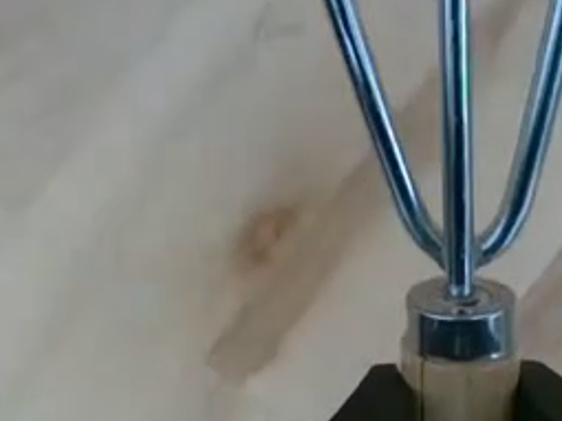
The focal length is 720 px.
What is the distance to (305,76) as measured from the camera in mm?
144

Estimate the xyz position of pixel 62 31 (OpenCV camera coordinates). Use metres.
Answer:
(-0.040, -0.033, 0.145)

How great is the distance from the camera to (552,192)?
0.479ft

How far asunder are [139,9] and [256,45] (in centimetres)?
2.3

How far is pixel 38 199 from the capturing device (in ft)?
0.484

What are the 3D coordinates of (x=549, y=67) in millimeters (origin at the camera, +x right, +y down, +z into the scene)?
(34, -18, 89)

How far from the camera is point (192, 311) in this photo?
0.149m

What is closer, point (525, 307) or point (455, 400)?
point (455, 400)

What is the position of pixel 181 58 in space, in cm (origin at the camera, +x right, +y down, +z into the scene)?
(-1.8, -2.9, 14.5)

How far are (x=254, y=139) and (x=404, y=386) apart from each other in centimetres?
6.9

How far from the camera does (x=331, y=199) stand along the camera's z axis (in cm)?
14.7

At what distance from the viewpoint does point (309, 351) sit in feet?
0.491

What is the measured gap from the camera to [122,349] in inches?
5.90

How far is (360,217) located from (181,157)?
0.123 ft

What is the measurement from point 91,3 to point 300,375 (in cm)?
8.4

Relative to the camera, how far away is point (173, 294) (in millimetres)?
149

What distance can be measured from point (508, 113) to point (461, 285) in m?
0.067

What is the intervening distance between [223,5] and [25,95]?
0.136ft

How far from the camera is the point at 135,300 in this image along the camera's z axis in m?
0.149

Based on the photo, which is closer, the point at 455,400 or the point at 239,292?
the point at 455,400

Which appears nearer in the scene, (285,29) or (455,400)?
(455,400)
